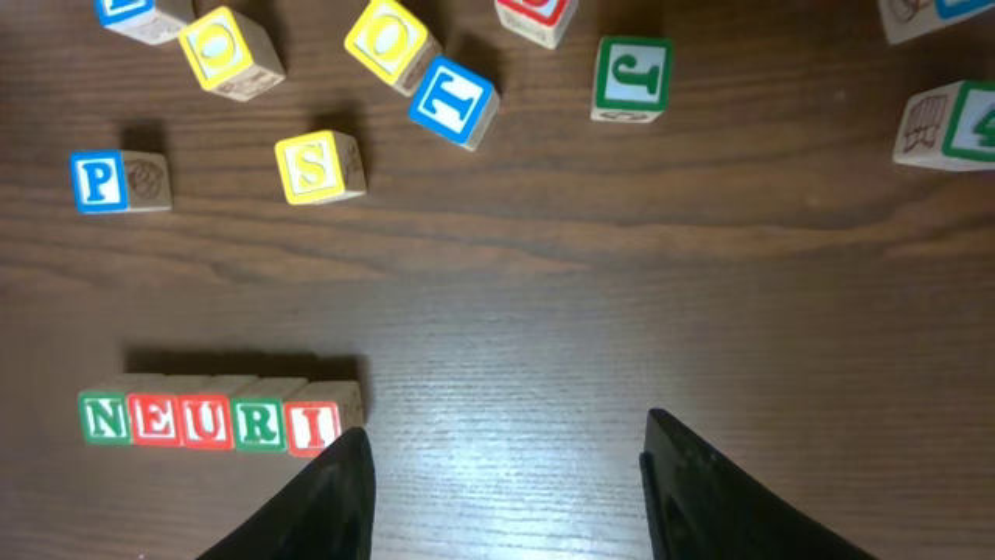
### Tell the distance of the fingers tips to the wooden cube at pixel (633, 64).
181 millimetres

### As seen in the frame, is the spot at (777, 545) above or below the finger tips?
below

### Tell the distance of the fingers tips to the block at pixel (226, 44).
235 millimetres

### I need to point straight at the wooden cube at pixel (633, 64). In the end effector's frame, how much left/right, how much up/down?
right: 58 millimetres, up: 65 millimetres

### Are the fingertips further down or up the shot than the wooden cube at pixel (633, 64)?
down

